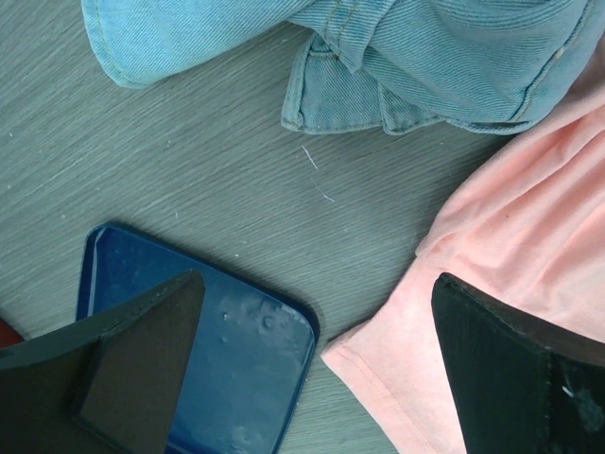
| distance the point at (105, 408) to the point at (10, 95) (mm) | 309 |
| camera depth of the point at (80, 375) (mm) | 78 |
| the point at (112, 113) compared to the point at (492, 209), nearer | point at (492, 209) |
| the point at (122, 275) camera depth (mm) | 318 |
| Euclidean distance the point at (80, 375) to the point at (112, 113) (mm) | 245 |
